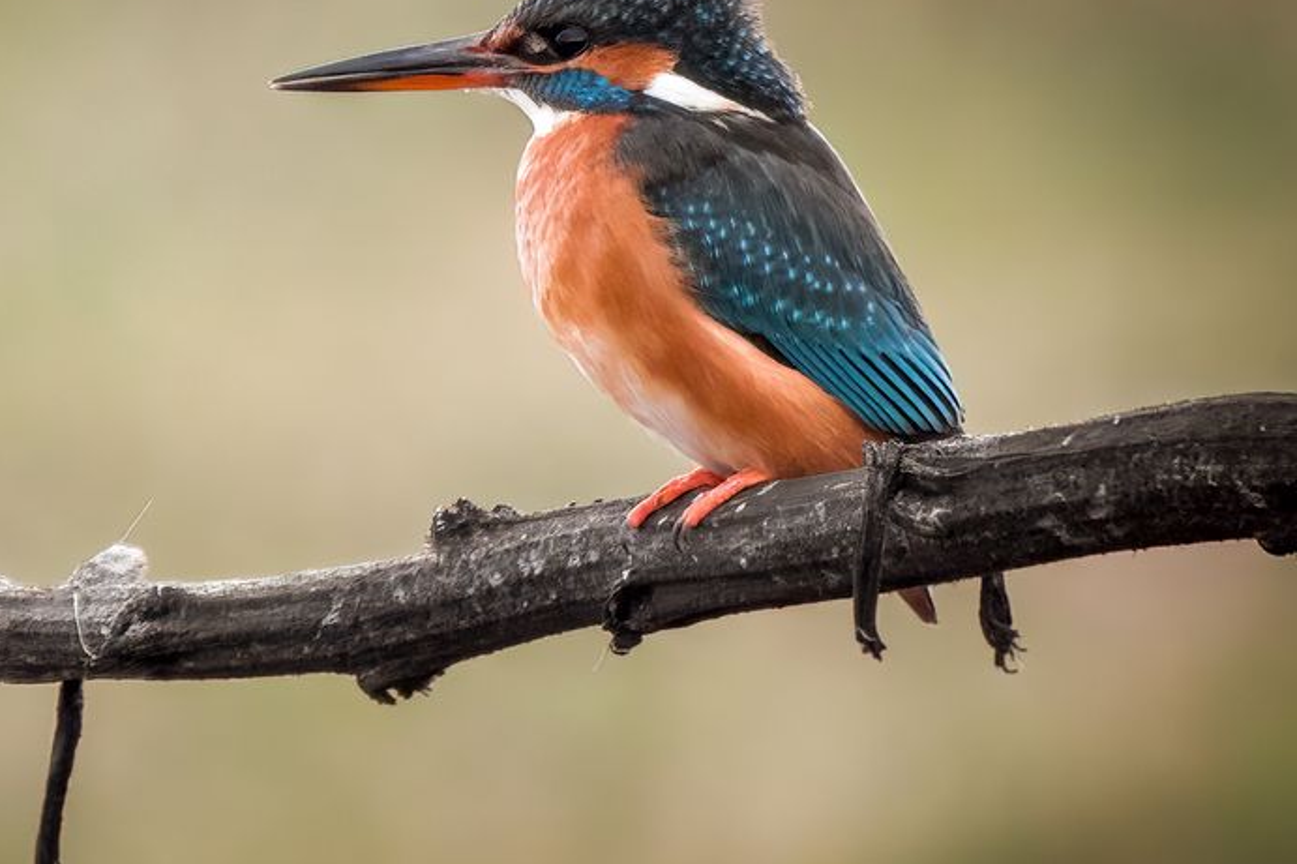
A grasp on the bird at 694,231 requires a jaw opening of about 52 mm.
